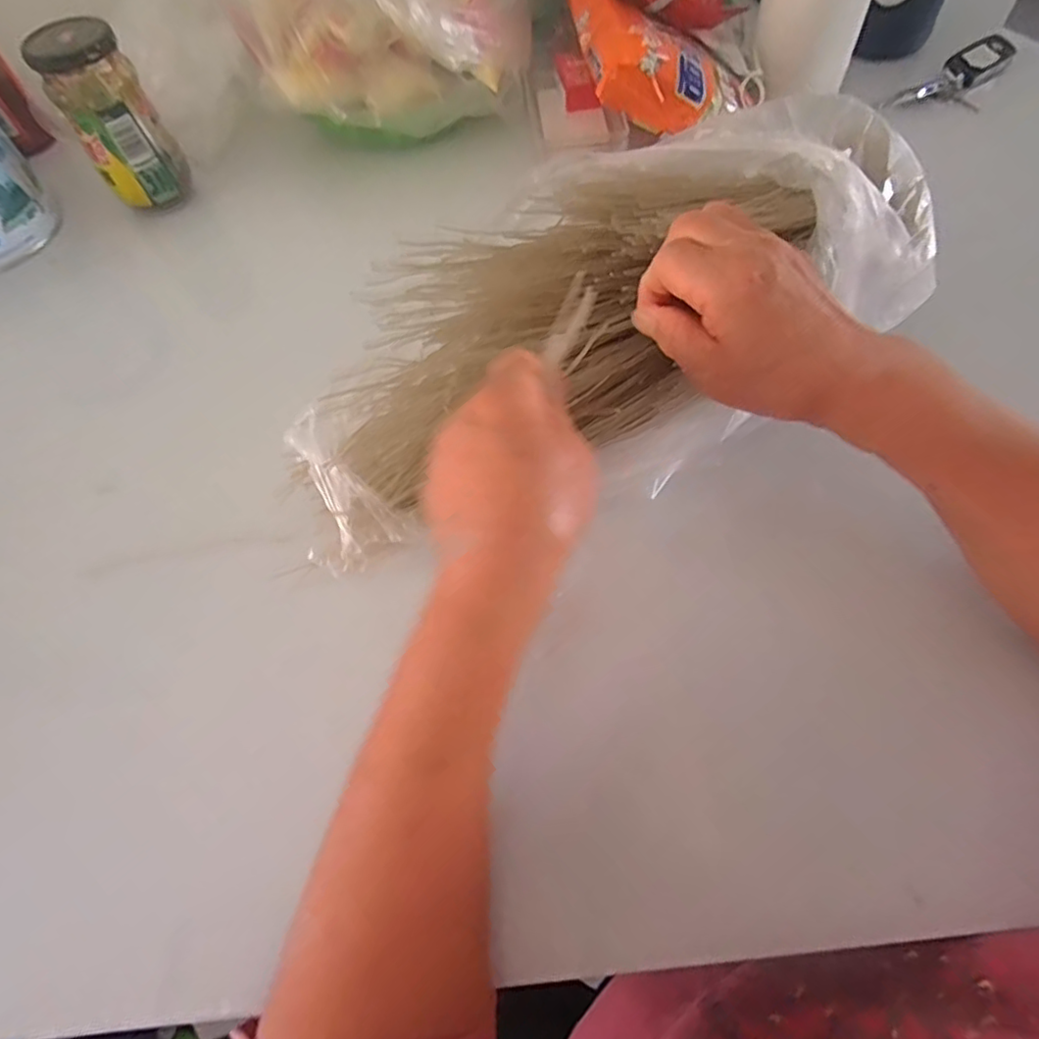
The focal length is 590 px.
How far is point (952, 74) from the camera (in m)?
0.524
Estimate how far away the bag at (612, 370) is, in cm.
33.8
